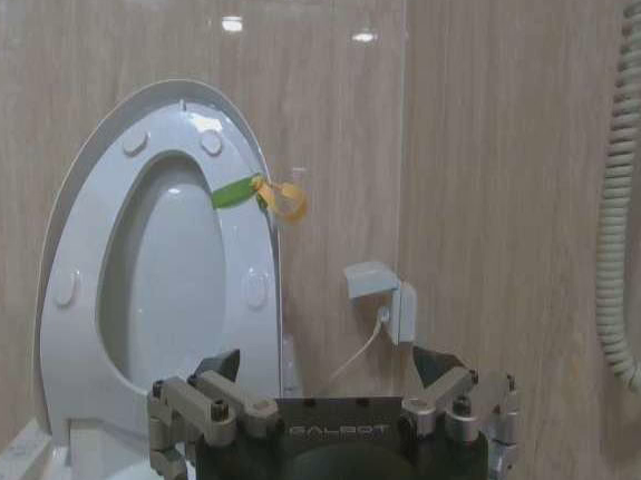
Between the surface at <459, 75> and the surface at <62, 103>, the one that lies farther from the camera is the surface at <62, 103>.
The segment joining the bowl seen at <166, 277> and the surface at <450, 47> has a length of 0.621 metres.
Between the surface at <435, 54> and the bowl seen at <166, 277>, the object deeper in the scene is the surface at <435, 54>.
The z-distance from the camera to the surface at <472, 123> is 0.610 metres.
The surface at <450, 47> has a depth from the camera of 0.693 metres.
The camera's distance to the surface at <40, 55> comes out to 0.880 metres.
